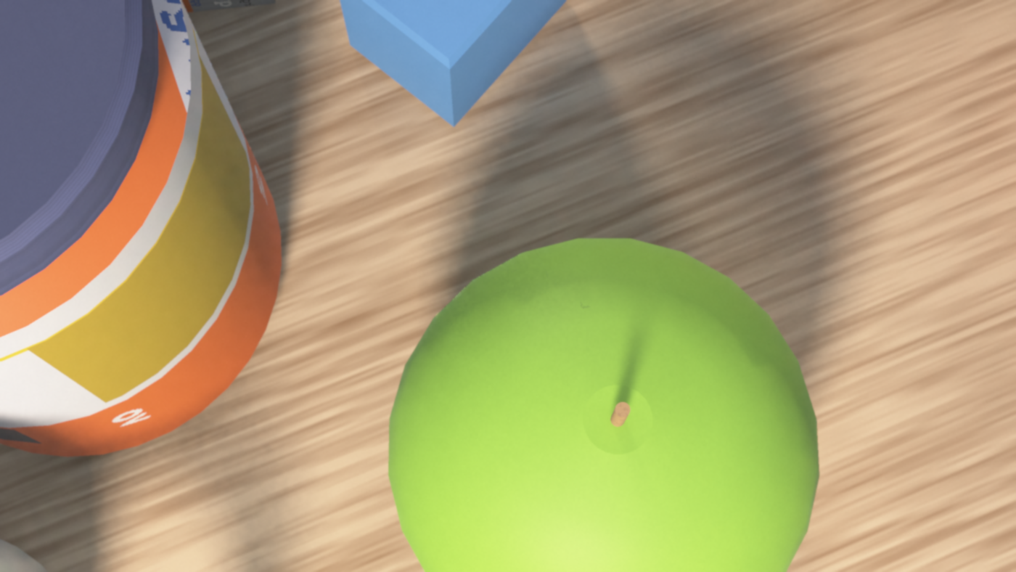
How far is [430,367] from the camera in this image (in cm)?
27.5

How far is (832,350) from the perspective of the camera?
13.35 inches

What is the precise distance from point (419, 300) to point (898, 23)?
0.132m

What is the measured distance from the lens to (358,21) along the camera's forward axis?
33.4 cm

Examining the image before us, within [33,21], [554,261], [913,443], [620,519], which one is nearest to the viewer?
[33,21]

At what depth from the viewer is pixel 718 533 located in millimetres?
259

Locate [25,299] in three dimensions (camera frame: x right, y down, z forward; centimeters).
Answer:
(-7.2, 0.2, 22.4)

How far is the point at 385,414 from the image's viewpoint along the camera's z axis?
0.335 meters

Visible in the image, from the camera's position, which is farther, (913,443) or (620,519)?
(913,443)

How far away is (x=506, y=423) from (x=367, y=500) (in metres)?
0.080

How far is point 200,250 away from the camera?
0.862 feet

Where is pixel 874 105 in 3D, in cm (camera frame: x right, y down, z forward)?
(8.6, -4.2, 35.3)

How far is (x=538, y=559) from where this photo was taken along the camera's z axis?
25.9cm

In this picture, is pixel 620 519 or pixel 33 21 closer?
pixel 33 21

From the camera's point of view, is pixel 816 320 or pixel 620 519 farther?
pixel 816 320

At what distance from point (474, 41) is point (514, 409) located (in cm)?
9.3

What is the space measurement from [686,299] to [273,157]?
0.398ft

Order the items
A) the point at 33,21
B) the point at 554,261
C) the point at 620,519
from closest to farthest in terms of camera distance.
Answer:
the point at 33,21
the point at 620,519
the point at 554,261

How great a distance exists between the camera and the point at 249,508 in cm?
32.9

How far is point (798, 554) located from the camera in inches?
12.91

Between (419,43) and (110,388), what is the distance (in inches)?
3.83

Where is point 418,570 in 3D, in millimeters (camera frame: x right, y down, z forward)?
(-19, 61, 326)

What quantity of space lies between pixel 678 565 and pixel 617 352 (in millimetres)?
38
